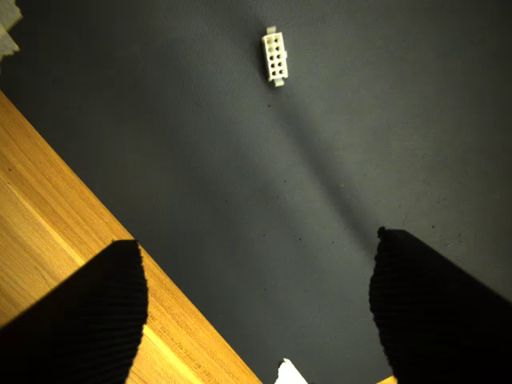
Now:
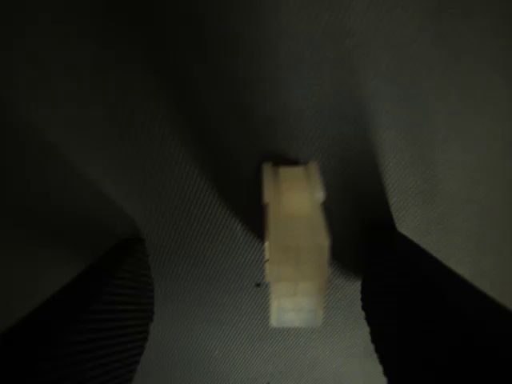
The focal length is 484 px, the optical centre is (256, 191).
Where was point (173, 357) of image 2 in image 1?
[223, 145]
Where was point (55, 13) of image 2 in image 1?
out of view
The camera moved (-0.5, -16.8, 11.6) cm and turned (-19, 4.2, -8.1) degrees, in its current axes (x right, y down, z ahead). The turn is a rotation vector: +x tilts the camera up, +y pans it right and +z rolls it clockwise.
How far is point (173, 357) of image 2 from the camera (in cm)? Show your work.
In image 1: (223, 145)
Lens distortion: small
With the camera's turn undone = (223, 145) rotated by (19, -4.2, 8.1) degrees = (202, -37)
Disparity in y = -37 − 357 = -394 px
Pixels from centre = -37 − 191 = -228 px
Depth = (focal length × move down − pixels from centre × move ahead) / disparity = (484 × (-16.8) − (-228) × 11.6) / (-394) = (-8131.2 − (-2644.8)) / (-394) = -5486.4 / (-394) = 13.9 cm
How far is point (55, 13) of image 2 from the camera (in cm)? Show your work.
In image 1: out of view, so can't triangulate
Depth by eye ≈ 8.9 cm
